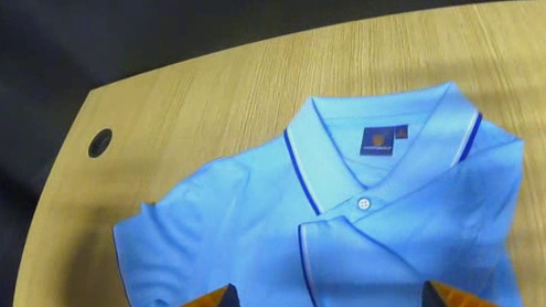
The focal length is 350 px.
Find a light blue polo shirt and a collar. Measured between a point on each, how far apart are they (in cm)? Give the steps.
Light blue polo shirt: at (360, 209), depth ≈ 27.1 cm
Collar: at (438, 148), depth ≈ 27.4 cm
Gap in the image plane ≈ 8.4 cm
Depth gap = 27.4 − 27.1 = 0.3 cm
Straight-line distance = √(gap in the image plane² + depth gap²) = √(8.4² + 0.3²) = 8.4 cm
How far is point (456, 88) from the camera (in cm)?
29.7
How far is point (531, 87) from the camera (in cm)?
27.9
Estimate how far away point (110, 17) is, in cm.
36.9
